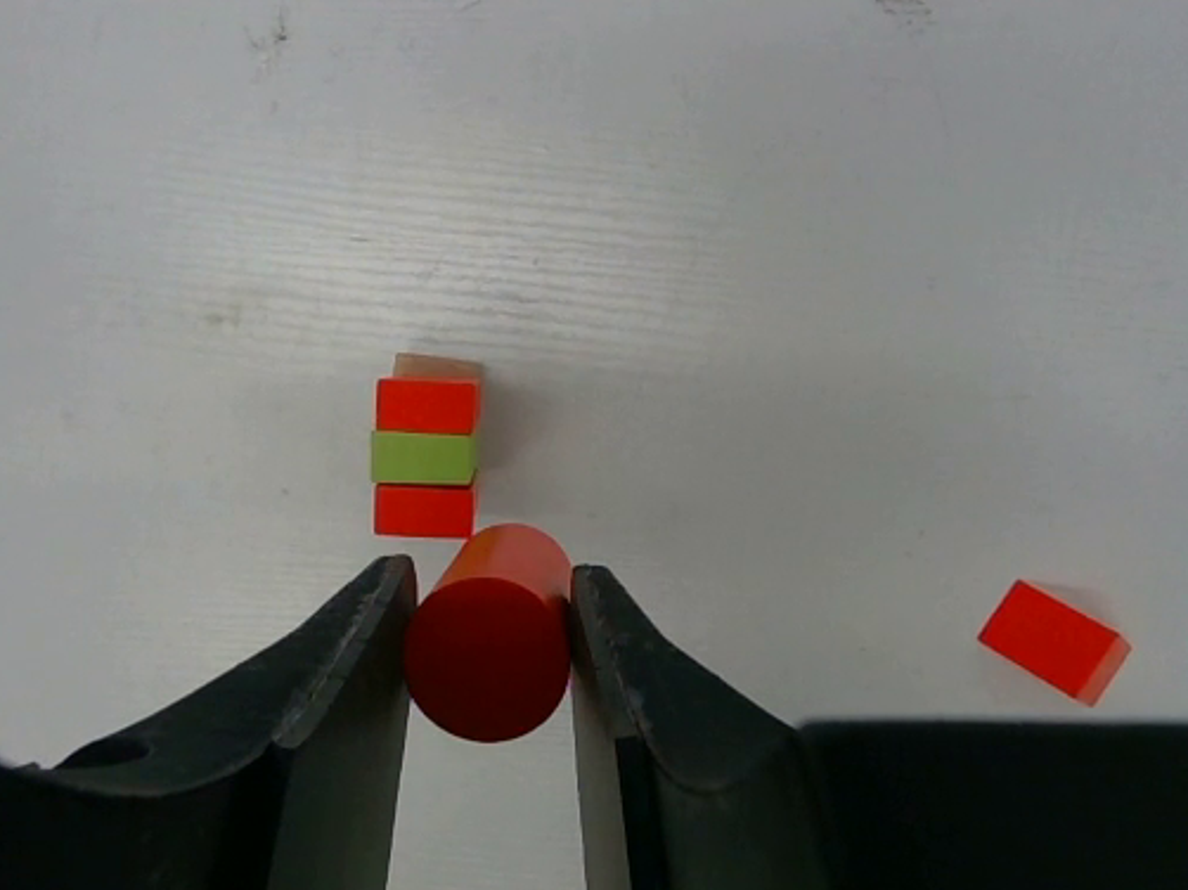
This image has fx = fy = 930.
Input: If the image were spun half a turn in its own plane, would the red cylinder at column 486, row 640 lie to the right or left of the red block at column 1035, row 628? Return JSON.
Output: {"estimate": "right"}
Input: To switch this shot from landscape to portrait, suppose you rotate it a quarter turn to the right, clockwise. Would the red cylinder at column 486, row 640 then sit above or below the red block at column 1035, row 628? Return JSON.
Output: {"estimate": "above"}
